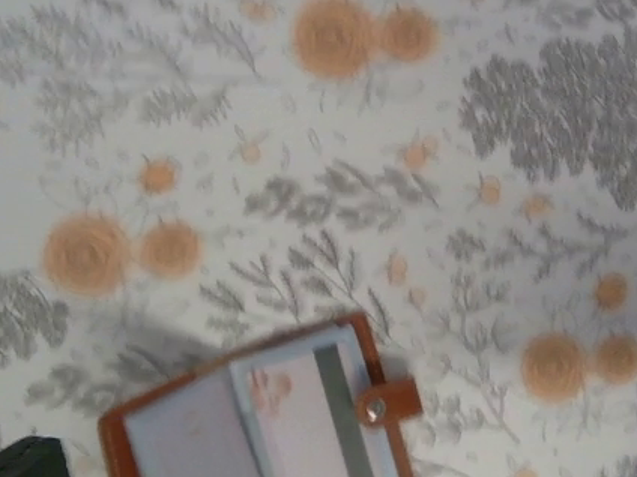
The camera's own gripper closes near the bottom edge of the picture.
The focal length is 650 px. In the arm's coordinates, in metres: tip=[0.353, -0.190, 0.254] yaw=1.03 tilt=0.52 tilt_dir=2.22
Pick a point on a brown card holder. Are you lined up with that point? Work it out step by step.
Brown card holder: at (388, 404)
Spot straight below the gripper: (260, 328)
Error right in the picture ~ 0.063 m
Error up in the picture ~ -0.038 m
Picture right, in the arm's axes = (cos(yaw), sin(yaw)) = (cos(1.03), sin(1.03)) = (0.515, 0.857)
Picture up, in the arm's axes = (-sin(yaw), cos(yaw)) = (-0.857, 0.515)
Move = error right * picture right + error up * picture up = 0.063 * (0.515, 0.857) + (-0.038) * (-0.857, 0.515) = (0.065, 0.034) m
Target = tip + move = (0.353, -0.190) + (0.065, 0.034) = (0.418, -0.156) m
Length of the move = sqrt(0.065**2 + 0.034**2) = 0.073 m
Lined up (within 0.02 m)? 0.073 >= 0.02, so no
